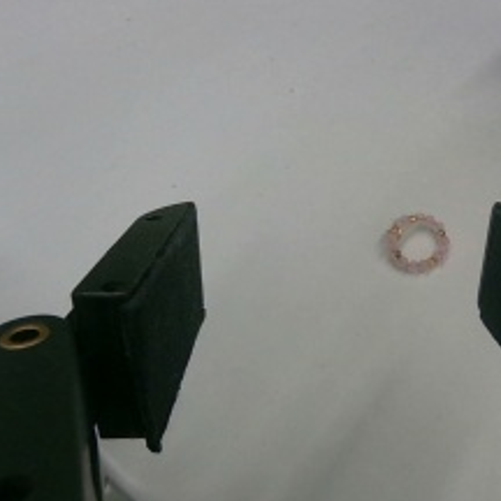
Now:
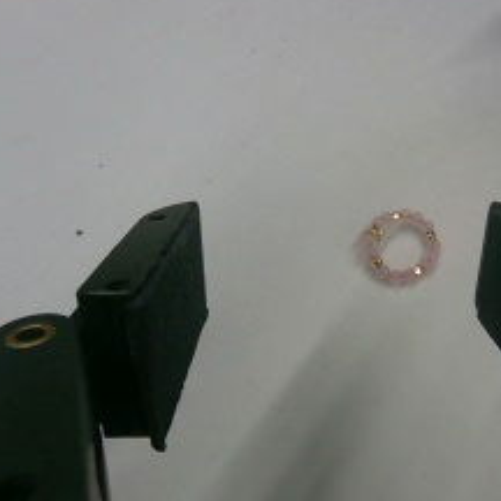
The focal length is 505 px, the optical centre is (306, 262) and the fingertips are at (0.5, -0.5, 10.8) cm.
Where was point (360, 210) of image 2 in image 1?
[381, 214]
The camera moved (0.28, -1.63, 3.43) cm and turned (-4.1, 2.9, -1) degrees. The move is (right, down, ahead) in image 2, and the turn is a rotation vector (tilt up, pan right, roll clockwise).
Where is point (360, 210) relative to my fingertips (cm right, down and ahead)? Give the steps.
In image 1: (381, 214)
Lens distortion: small
Without the rotation = (381, 214) rotated by (4.1, -2.9, 1) degrees = (357, 179)
Shift in y = 179 - 210 = -31 px
Pixels from centre = 179 - 262 = -83 px
Depth = (focal length × move down - pixels from centre × move ahead) / shift = (505 × (-1.63) - (-83) × 3.43) / (-31) = (-823.15 - (-284.69)) / (-31) = -538.46 / (-31) = 17.4 cm
Right of the camera = (x - centre x) × depth / focal length = (360 - 306) × 17.4 / 505 = 1.9 cm
Down from the camera = (y - centre y) × depth / focal length = (210 - 262) × 17.4 / 505 = -1.8 cm
From the fingertips = (right, down, depth) - fingertips = (1.9, -1.8, 17.4) - (0.5, -0.5, 10.8) = (1.4, -1.3, 6.6) cm
Would the fingertips close on that exact spot? no
